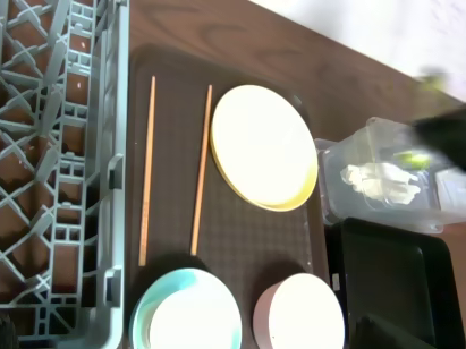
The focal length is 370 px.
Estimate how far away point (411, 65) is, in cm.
75.9
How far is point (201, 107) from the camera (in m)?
0.495
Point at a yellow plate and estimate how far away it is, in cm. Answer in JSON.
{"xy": [262, 143], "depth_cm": 52.6}
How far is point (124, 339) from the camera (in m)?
0.370
